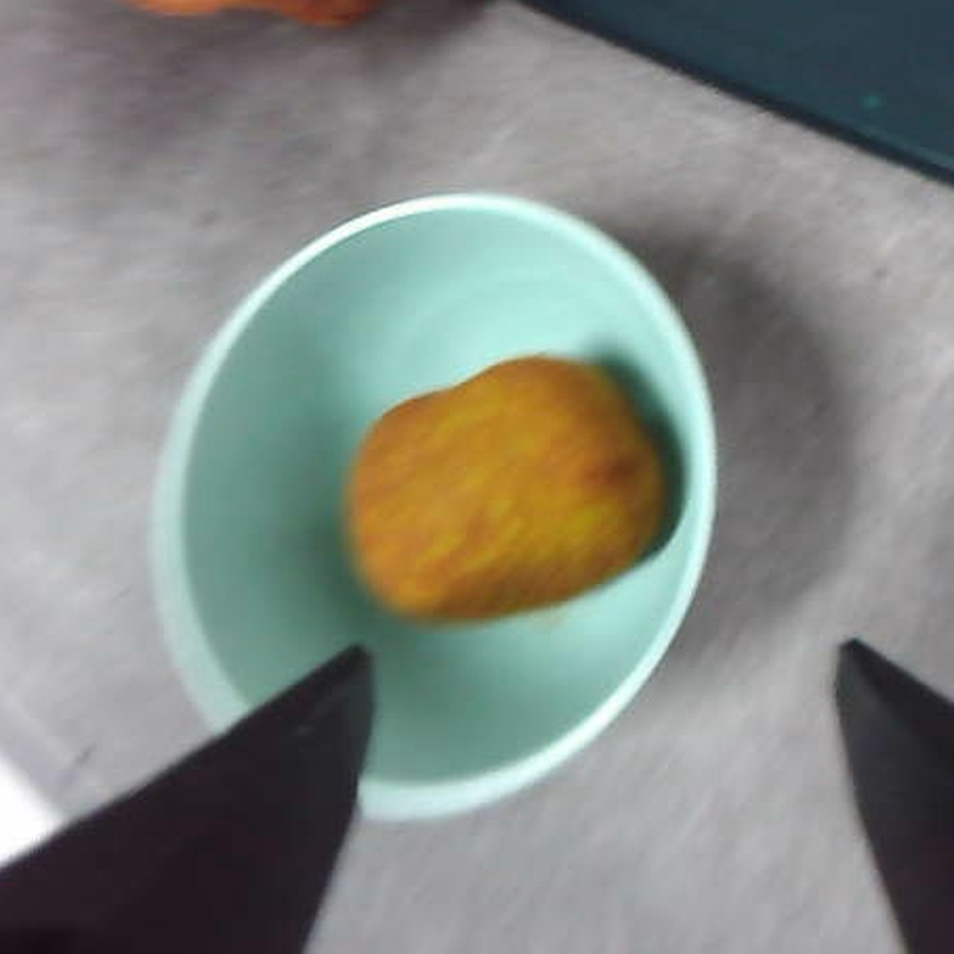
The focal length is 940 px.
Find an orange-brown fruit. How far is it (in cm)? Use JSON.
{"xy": [507, 490], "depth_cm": 19.5}
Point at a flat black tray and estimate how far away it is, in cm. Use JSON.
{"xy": [921, 72], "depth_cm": 22.5}
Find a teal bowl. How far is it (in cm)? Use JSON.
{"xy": [246, 429], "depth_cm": 21.7}
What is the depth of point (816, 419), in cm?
22.2
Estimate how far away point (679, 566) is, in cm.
18.6
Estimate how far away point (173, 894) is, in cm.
7.6
